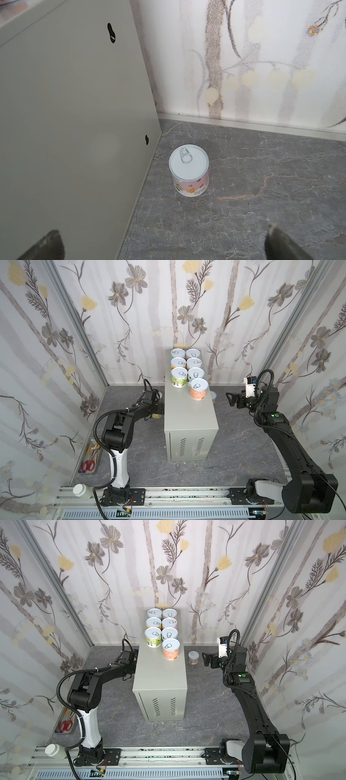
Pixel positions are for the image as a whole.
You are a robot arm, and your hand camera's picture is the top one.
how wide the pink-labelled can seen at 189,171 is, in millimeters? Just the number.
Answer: 70
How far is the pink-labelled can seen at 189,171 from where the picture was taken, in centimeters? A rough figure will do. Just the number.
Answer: 38
